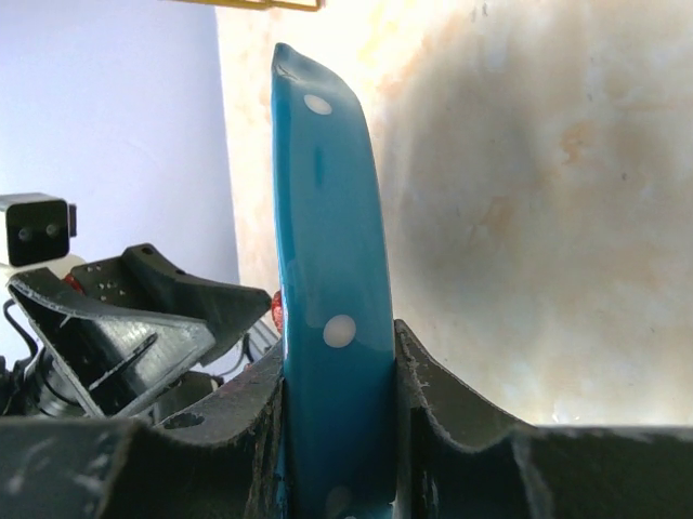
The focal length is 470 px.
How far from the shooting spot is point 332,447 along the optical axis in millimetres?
96

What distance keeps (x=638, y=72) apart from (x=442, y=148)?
10.2 cm

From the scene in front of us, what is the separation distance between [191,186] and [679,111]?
0.66 meters

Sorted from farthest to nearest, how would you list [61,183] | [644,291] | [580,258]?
[61,183], [580,258], [644,291]

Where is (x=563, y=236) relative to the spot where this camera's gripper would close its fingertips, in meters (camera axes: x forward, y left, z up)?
(0.023, -0.079, 0.030)

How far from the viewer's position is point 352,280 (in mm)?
104

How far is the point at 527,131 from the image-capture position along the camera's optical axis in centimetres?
18.1

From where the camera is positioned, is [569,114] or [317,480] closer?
[317,480]

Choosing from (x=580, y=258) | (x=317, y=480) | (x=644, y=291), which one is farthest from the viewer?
(x=580, y=258)

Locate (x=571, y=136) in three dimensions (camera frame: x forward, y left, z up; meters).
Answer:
(0.163, -0.080, 0.044)

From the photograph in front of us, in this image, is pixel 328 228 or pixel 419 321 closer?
pixel 328 228

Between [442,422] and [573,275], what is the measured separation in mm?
123

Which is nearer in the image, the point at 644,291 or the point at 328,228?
the point at 328,228

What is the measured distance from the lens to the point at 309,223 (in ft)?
0.34

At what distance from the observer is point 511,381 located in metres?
0.21

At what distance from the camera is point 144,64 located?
0.65m

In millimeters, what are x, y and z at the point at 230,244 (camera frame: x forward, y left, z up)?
(742, 181, 23)

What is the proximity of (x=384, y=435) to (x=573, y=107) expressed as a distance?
5.15 inches

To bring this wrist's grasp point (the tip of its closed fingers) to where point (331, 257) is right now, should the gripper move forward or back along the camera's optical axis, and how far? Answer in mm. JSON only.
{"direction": "back", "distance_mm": 46}

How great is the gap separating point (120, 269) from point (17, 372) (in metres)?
0.09

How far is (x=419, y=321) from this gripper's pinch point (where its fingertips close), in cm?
13.0

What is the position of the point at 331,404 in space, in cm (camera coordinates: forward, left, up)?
(9.7, 0.3, -3.0)

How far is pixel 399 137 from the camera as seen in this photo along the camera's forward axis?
26.6cm

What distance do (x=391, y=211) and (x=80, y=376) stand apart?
19.6 centimetres

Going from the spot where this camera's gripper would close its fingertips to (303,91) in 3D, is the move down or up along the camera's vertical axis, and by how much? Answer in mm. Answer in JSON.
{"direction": "up", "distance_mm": 62}

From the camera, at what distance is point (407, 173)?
263mm

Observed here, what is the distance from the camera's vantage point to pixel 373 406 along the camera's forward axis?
0.10 m
